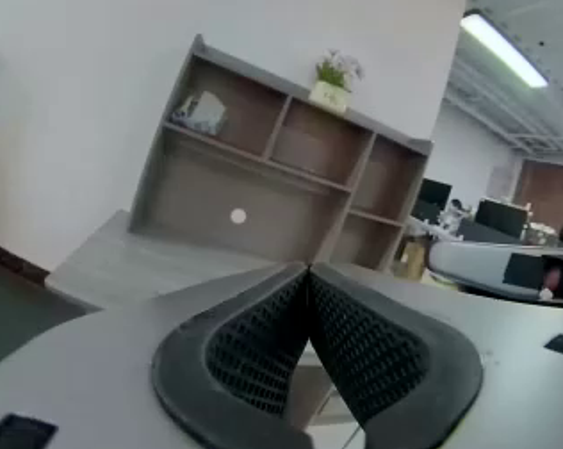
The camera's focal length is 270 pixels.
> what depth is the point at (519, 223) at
2269mm
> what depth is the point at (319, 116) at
874mm
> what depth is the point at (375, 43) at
816mm
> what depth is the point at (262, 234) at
989mm
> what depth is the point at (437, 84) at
935mm
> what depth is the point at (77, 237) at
859mm
